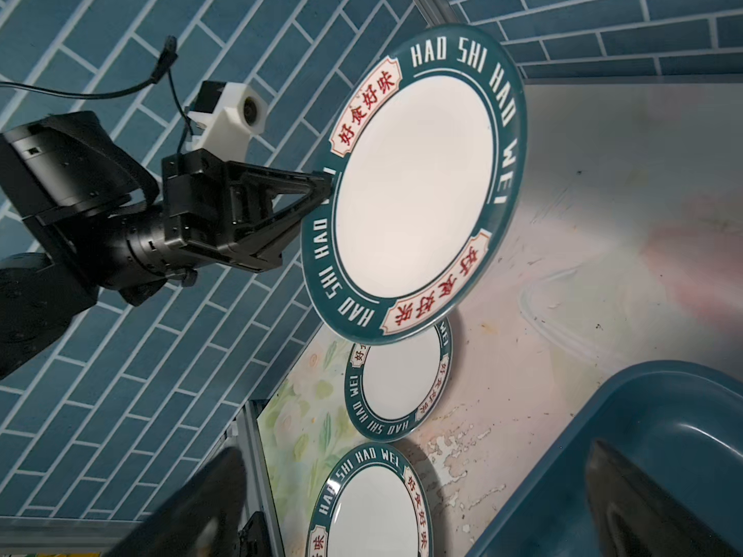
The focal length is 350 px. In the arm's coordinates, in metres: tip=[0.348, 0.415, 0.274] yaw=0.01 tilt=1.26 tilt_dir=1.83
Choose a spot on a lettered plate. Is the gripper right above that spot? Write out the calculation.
Lettered plate: at (423, 159)
Where the gripper would land: (628, 533)
Error right in the image: about -0.001 m
Error up in the image: about 0.157 m
Image right, in the arm's axes = (cos(yaw), sin(yaw)) = (cos(0.01), sin(0.01)) = (1.000, 0.010)
Image up, in the arm's axes = (-sin(yaw), cos(yaw)) = (-0.010, 1.000)
Move = error right * image right + error up * image up = -0.001 * (1.000, 0.010) + 0.157 * (-0.010, 1.000) = (-0.003, 0.157) m
New position = tip + move = (0.348, 0.415) + (-0.003, 0.157) = (0.345, 0.572) m
Length of the move = sqrt((-0.003)^2 + 0.157^2) = 0.157 m
Lined up (within 0.02 m)? 0.157 >= 0.02, so no
